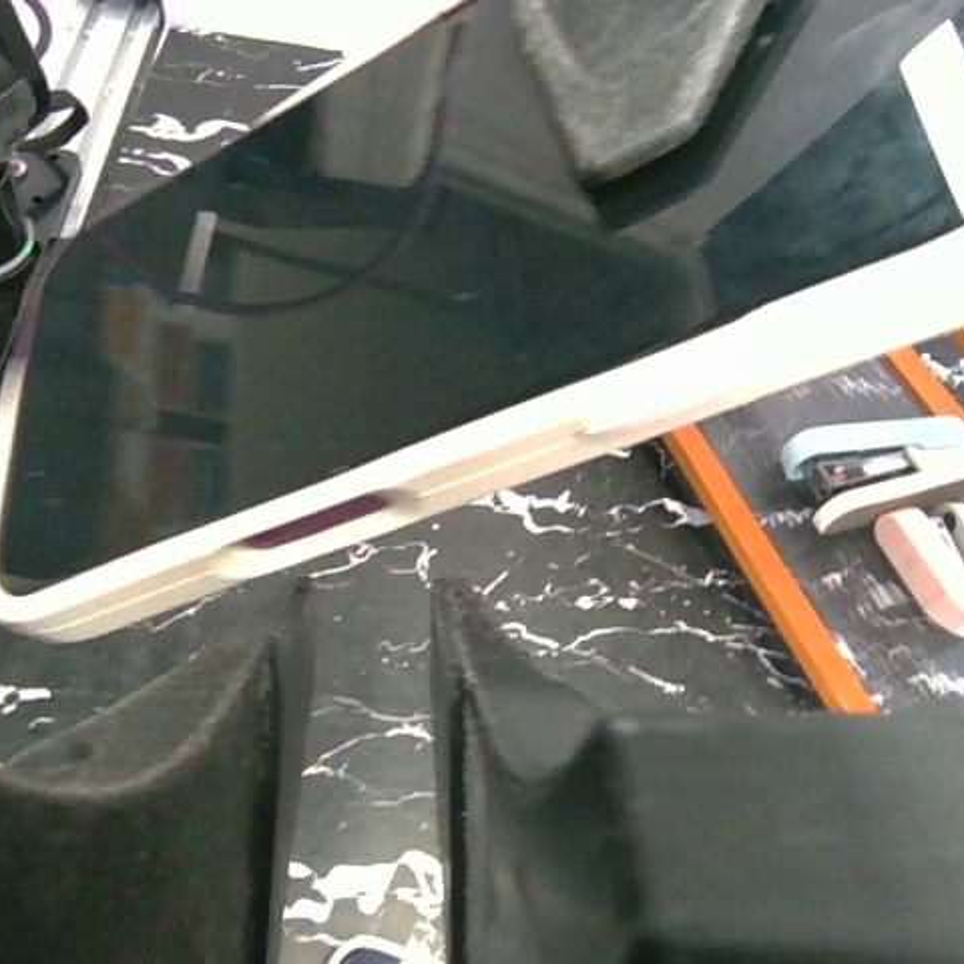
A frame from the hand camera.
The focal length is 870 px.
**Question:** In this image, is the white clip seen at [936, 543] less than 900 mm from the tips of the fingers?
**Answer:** Yep

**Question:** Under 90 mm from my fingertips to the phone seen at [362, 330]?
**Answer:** Yep

